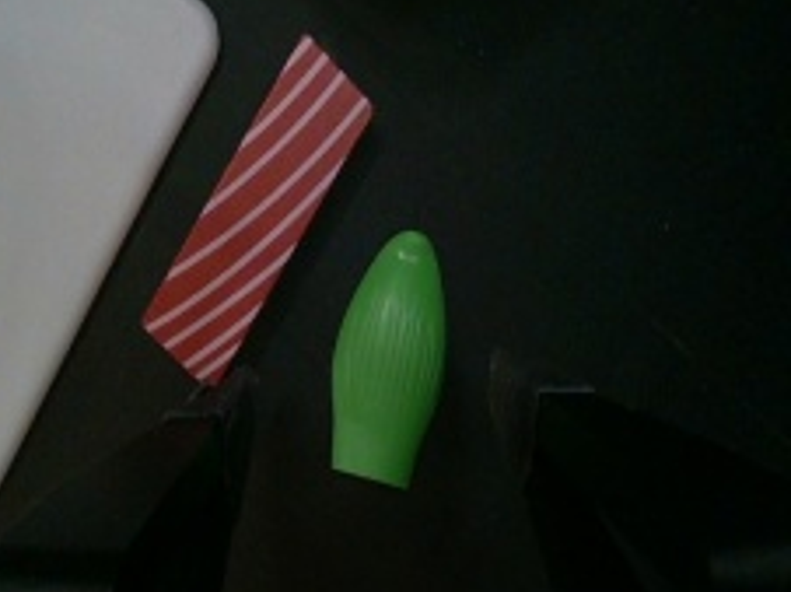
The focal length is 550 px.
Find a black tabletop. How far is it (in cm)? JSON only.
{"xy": [631, 85], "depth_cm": 16.9}
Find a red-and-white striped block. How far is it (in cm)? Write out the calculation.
Position in the image: (264, 208)
Endpoints: (217, 187), (299, 234)
Span in pixels = √((299 − 217)² + (234 − 187)²) = 95 px
Actual span ≈ 2.5 cm
Depth = focal length × actual span ÷ span in pixels = 550 × 2.5 ÷ 95 = 14.5 cm
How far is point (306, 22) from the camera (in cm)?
16.0
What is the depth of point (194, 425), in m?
0.110
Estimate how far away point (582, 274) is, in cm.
17.1
